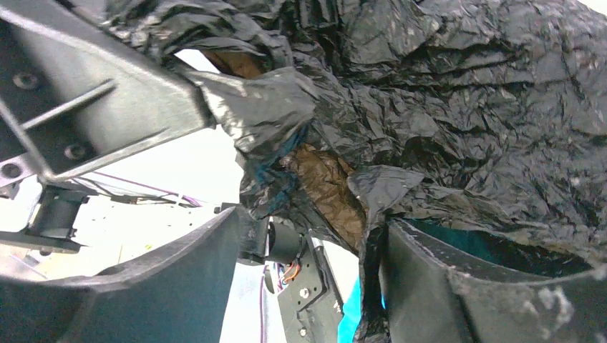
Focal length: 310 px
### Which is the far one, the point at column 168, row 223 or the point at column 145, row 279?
point at column 168, row 223

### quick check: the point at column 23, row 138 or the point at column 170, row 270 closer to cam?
point at column 170, row 270

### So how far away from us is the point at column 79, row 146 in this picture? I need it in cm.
12.4

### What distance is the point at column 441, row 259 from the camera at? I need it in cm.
8.1

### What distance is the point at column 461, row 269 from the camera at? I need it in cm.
7.2

